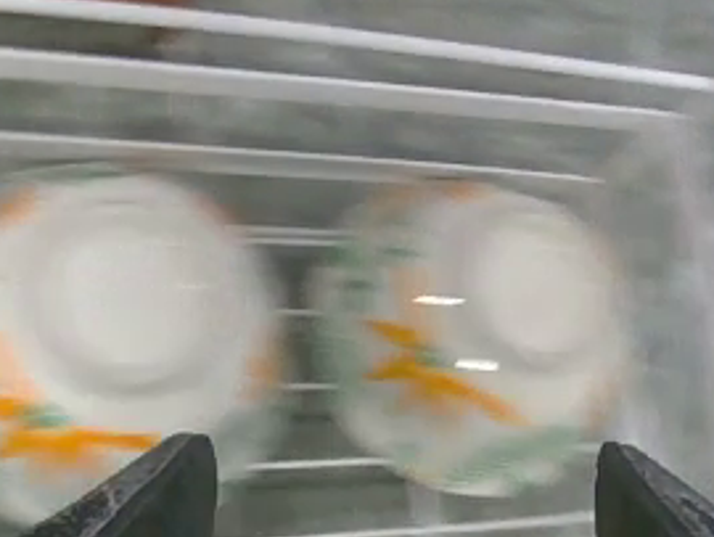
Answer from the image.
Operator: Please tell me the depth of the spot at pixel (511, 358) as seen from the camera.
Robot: 32.8 cm
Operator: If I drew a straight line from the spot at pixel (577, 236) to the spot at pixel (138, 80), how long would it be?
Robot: 18.7 cm
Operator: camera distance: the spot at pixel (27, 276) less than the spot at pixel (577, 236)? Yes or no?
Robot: yes
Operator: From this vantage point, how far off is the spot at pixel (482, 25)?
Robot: 49.5 cm
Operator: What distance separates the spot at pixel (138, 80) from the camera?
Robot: 42.2 cm
